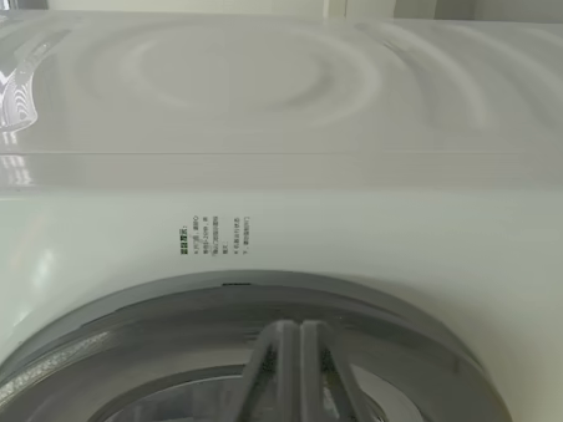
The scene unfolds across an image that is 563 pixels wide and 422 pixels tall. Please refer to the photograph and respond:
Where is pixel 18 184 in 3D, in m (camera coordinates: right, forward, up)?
(-0.167, 0.389, 0.016)

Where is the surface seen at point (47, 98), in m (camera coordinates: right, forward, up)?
(-0.193, 0.516, 0.091)

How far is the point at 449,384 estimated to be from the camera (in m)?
0.450

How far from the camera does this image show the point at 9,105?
49.6 centimetres

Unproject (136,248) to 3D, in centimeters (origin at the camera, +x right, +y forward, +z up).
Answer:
(-10.0, 41.3, -2.6)

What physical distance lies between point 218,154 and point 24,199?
132 millimetres

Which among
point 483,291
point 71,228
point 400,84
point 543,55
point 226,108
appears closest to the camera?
point 71,228

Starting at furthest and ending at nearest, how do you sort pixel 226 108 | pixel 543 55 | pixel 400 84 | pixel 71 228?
pixel 543 55 → pixel 400 84 → pixel 226 108 → pixel 71 228

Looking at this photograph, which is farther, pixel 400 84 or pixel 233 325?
pixel 400 84

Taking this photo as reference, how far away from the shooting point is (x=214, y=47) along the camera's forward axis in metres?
0.669

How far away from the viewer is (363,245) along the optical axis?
429 millimetres

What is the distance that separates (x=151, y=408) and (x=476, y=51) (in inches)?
21.06

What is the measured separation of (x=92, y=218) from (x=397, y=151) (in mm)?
223

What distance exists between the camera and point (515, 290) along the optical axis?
1.515ft

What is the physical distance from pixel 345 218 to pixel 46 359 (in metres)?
0.228

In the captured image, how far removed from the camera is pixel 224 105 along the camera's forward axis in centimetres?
52.3

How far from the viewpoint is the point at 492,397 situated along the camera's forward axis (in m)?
0.463

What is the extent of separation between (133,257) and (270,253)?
9.4 centimetres

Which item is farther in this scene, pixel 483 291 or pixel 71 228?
pixel 483 291

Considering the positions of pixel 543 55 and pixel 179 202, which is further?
pixel 543 55

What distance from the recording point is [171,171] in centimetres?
41.5

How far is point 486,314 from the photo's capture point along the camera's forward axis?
0.470m

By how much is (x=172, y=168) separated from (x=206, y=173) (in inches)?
0.93
